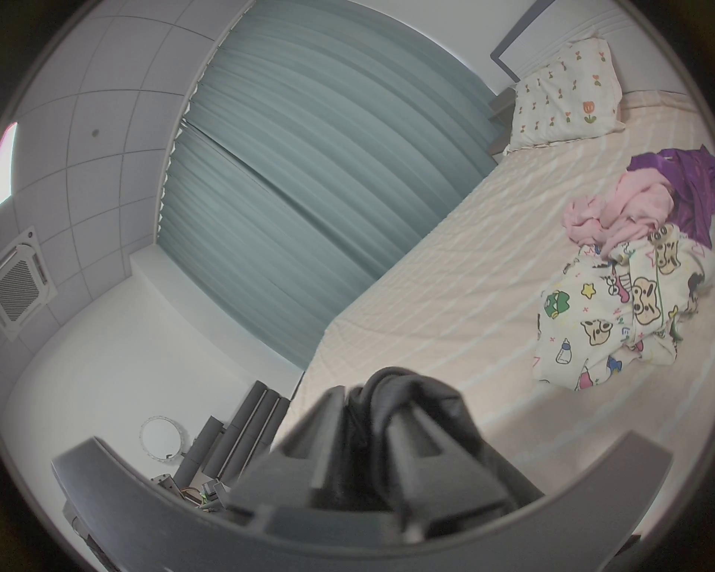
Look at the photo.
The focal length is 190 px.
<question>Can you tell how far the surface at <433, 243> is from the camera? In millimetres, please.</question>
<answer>883mm</answer>
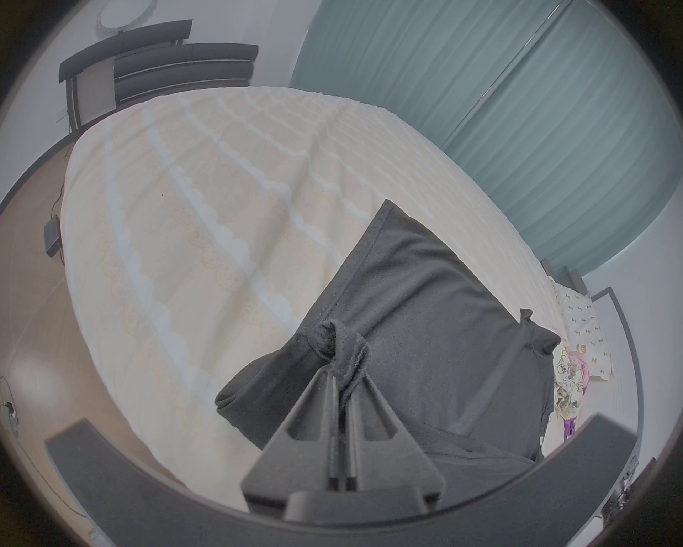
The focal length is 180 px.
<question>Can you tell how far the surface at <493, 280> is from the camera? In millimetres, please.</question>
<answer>320mm</answer>
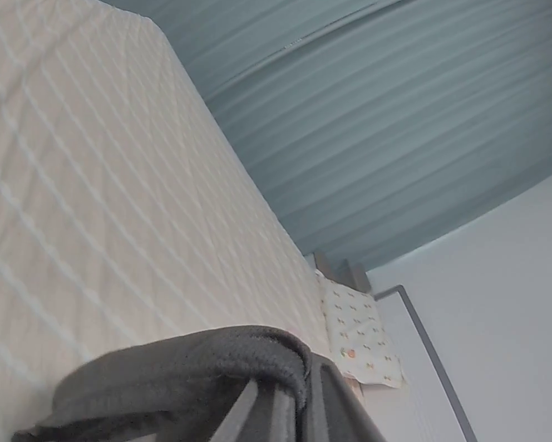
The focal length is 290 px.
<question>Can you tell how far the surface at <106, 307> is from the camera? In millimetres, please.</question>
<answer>407mm</answer>
